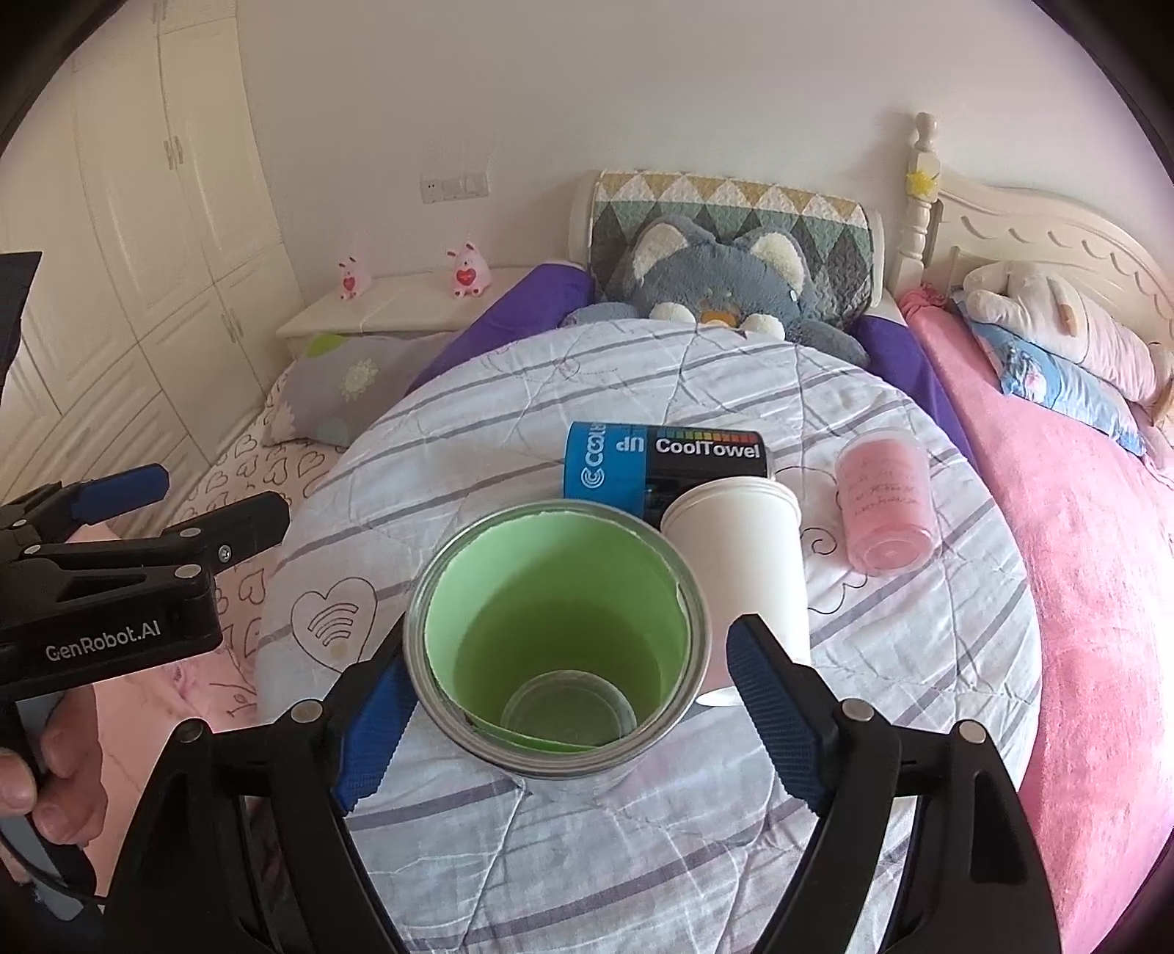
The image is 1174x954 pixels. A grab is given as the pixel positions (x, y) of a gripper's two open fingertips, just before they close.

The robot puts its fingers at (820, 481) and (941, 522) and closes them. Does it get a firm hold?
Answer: Yes

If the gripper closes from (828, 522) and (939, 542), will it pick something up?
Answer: Yes

